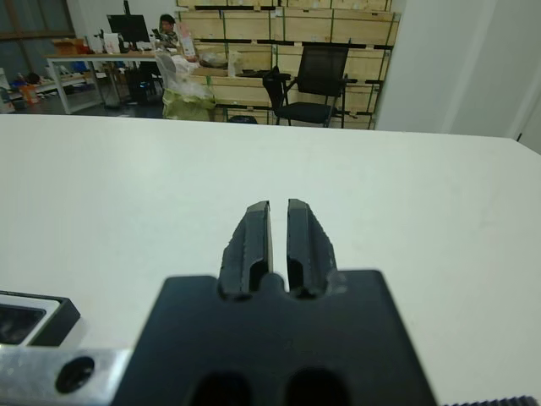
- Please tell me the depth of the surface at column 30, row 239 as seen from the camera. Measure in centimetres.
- It's roughly 25 centimetres from the lens.
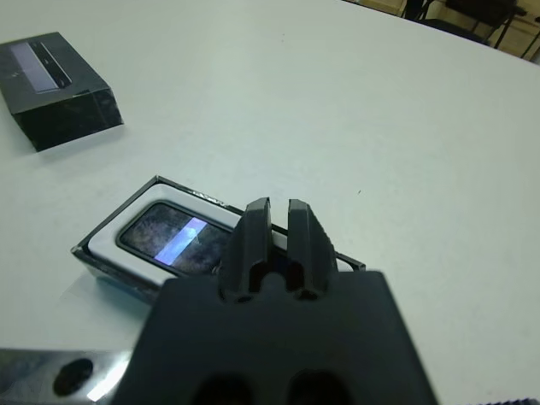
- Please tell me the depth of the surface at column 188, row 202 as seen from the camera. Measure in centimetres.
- It's roughly 11 centimetres from the lens.
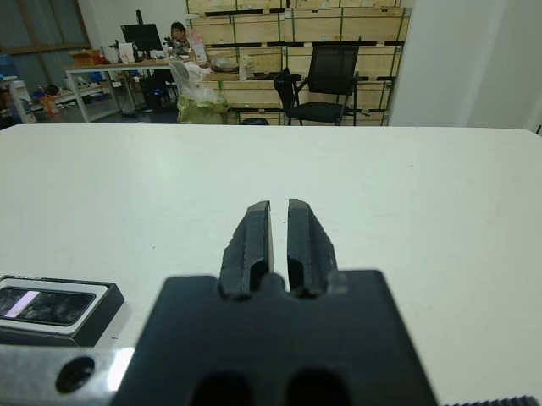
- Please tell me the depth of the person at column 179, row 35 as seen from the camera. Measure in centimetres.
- It's roughly 308 centimetres from the lens.
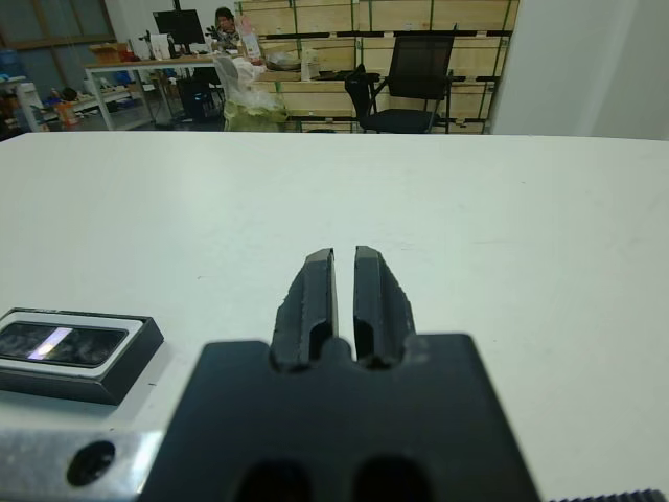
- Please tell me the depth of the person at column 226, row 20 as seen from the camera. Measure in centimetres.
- It's roughly 299 centimetres from the lens.
